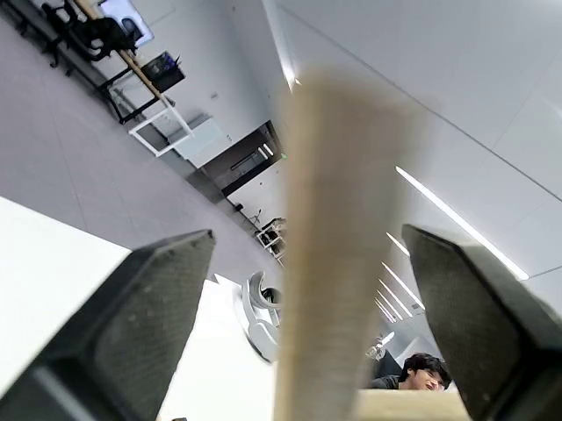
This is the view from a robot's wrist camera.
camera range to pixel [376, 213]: 7.9 centimeters
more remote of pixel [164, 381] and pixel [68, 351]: Pixel [164, 381]
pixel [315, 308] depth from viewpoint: 8.4 centimeters
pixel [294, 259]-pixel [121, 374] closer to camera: Pixel [121, 374]
